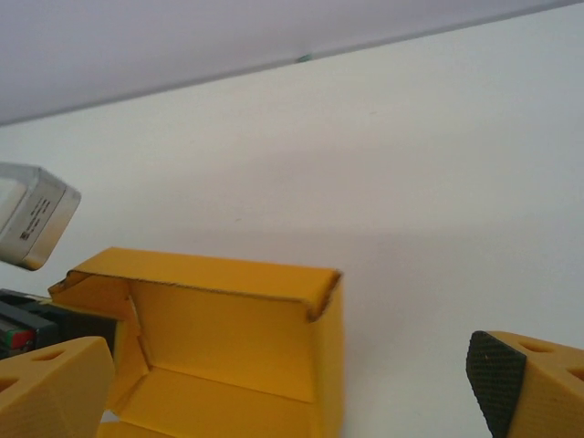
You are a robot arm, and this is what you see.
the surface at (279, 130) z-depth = 15 inches
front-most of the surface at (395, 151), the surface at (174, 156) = The surface at (395, 151)
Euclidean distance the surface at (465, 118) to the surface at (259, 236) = 9 inches
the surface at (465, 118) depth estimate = 13 inches
